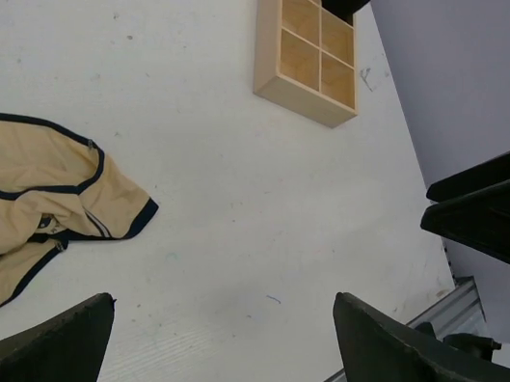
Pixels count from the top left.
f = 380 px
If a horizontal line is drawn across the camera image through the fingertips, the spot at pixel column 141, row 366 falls below it.
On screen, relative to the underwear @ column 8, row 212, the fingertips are lower.
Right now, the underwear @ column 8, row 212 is 26.0 centimetres from the gripper tips.
